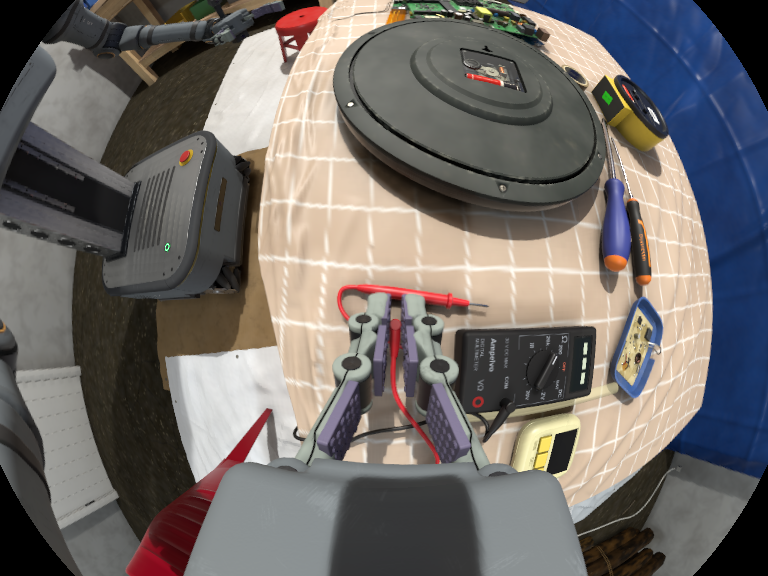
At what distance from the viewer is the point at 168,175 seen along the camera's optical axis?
0.429 metres

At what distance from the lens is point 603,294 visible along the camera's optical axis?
17.3cm

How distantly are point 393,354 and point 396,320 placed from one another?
21 millimetres

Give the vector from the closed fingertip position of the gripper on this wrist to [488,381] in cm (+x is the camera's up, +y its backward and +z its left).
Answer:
(-3.9, -0.7, -6.0)

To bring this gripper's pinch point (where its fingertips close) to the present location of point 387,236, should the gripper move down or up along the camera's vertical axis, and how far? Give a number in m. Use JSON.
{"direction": "up", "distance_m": 0.058}

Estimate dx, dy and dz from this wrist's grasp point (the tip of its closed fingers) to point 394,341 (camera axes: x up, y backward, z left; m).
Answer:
(-0.012, -0.014, 0.000)

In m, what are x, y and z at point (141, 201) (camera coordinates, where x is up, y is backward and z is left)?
(0.228, -0.426, 0.640)

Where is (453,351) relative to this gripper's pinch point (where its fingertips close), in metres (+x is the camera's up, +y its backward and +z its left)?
(-0.025, -0.035, -0.043)

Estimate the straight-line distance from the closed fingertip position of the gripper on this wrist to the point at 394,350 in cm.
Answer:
2.2

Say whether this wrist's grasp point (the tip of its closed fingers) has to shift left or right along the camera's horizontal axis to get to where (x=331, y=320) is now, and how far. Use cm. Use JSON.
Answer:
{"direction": "left", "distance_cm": 4.4}

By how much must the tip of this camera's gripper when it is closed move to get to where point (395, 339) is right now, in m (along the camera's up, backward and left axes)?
(-0.011, -0.014, -0.001)

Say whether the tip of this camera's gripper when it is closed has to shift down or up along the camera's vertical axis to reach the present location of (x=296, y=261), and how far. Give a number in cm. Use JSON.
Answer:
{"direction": "up", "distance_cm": 4.0}

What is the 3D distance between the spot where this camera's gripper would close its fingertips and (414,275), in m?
0.053

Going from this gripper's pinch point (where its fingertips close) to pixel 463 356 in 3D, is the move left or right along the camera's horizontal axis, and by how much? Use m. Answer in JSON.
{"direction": "right", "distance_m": 0.043}

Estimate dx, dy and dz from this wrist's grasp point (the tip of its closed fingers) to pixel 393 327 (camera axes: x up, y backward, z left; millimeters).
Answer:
(-4, -16, 1)

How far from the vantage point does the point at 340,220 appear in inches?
7.29

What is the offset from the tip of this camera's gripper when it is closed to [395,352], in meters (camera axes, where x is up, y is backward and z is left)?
(-0.019, -0.013, -0.001)

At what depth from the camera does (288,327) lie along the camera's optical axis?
179mm
